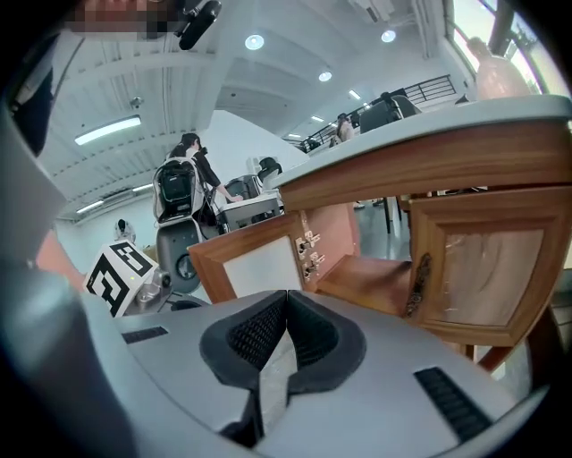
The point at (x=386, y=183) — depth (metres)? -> 0.174
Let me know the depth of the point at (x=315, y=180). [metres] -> 0.276
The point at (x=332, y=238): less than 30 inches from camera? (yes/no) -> Yes.
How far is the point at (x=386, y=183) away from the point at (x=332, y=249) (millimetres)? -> 360
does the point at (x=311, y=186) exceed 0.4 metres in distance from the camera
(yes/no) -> No.
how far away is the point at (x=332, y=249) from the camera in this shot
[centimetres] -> 49.7
